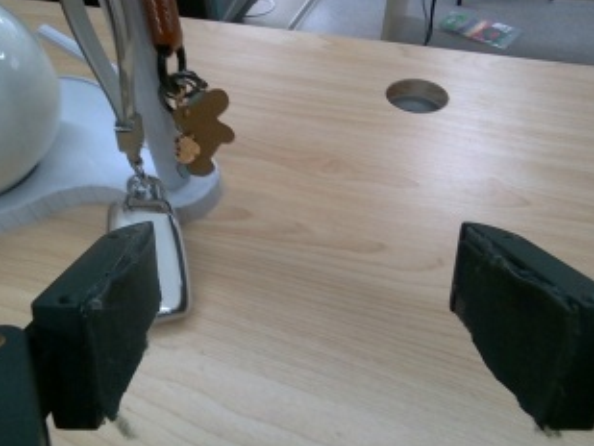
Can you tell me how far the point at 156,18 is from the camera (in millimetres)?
181

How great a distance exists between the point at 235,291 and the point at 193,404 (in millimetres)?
62

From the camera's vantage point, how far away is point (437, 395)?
191 mm

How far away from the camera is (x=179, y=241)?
0.219 metres

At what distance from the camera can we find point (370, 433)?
0.181 meters

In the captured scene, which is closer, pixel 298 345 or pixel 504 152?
pixel 298 345

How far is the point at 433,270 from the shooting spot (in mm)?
235

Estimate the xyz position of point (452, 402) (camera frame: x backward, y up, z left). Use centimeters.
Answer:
(-18.9, -8.0, -6.9)

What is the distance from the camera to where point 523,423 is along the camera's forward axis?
18.4cm

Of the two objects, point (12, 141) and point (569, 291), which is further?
point (12, 141)

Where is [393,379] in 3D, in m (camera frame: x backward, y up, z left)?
(-0.196, -0.073, -0.044)

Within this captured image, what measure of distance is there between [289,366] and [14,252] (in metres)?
0.181

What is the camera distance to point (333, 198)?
271 mm

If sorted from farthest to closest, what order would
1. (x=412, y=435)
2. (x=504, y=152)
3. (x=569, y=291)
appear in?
(x=504, y=152), (x=412, y=435), (x=569, y=291)

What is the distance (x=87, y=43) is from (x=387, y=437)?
21.0cm

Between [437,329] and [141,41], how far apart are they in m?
0.200

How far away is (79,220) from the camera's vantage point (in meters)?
0.260

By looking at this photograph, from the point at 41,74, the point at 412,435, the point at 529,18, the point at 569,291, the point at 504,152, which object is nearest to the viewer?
the point at 569,291

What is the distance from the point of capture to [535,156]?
296 mm

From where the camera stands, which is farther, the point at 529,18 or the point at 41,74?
the point at 529,18

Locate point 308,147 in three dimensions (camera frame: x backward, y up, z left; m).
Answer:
(-0.305, 0.055, -0.008)

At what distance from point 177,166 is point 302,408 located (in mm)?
152

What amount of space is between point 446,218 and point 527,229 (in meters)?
0.046
